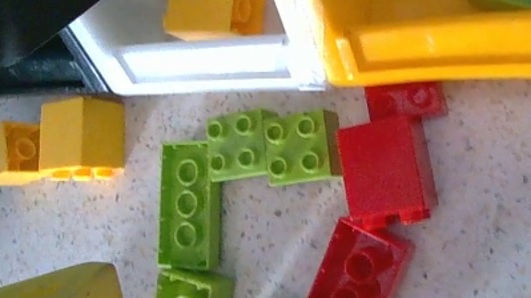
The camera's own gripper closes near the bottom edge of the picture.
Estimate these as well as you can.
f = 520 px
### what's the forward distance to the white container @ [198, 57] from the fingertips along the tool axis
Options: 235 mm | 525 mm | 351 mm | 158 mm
158 mm

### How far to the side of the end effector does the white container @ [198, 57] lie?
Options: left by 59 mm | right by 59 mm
left by 59 mm

